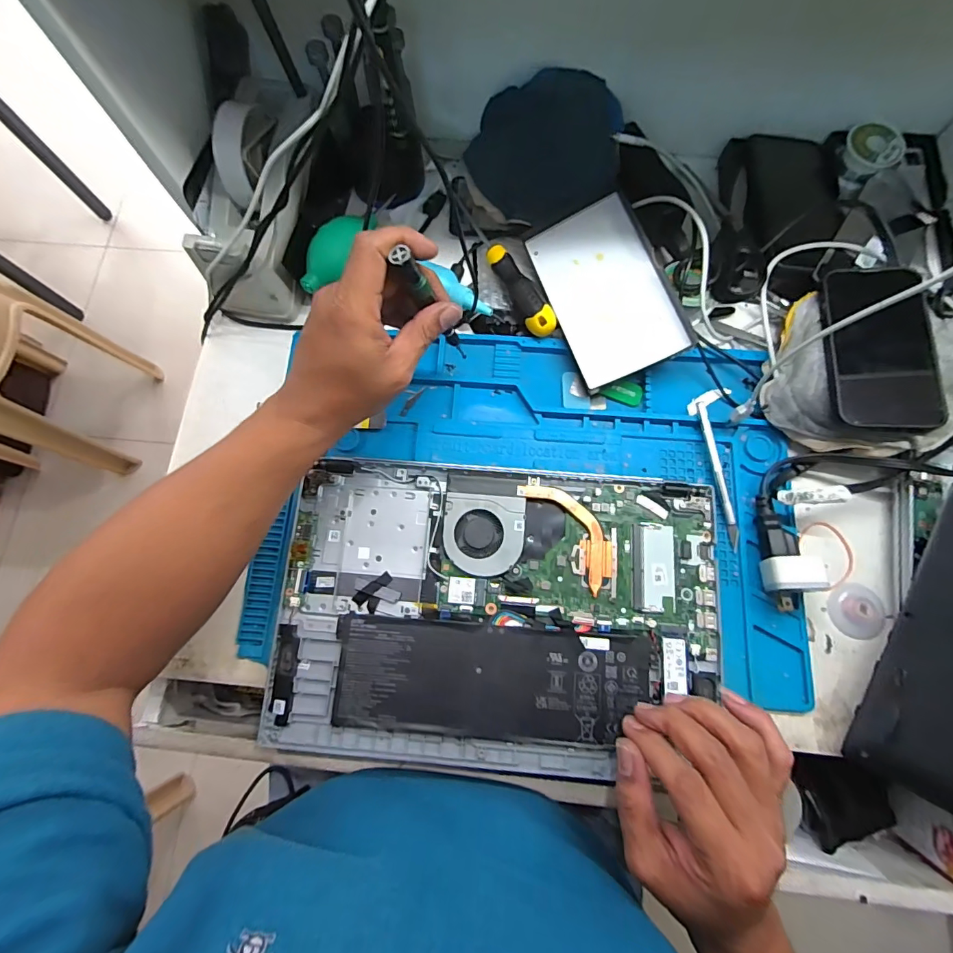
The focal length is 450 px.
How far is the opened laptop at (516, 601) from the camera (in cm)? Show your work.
Edge pixels: (277, 615), (720, 644)
True size across the view: about 36.9 cm
Size in the image = sqrt((720 - 277)^2 + (644 - 615)^2) = 444 px
Depth = focal length * true size / size in the image = 450 * 36.9 / 444 = 37.4 cm
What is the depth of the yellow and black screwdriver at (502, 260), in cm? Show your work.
Edge pixels: (451, 209), (552, 333)
True size across the view: about 15.8 cm
Size in the image = sqrt((552 - 451)^2 + (333 - 209)^2) = 160 px
Depth = focal length * true size / size in the image = 450 * 15.8 / 160 = 44.4 cm
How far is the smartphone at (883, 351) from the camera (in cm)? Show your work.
Edge pixels: (883, 269), (883, 433)
True size across the view: about 13.6 cm
Size in the image = 433 - 269 = 164 px
Depth = focal length * true size / size in the image = 450 * 13.6 / 164 = 37.3 cm
